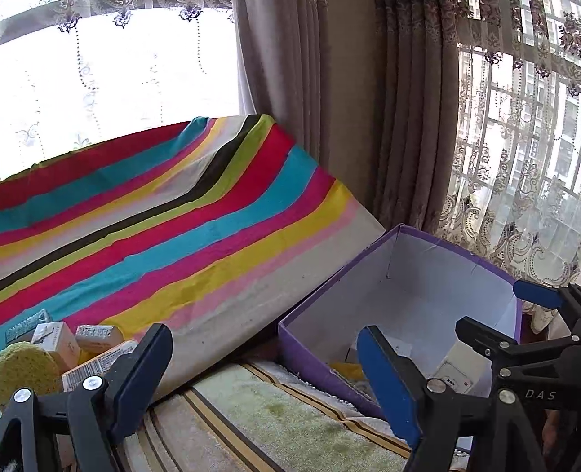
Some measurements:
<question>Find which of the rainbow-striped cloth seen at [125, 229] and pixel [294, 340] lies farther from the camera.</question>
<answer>the rainbow-striped cloth seen at [125, 229]</answer>
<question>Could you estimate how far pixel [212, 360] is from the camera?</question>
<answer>23.5 centimeters</answer>
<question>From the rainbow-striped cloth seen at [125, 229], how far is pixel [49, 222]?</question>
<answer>25.1 centimeters</answer>
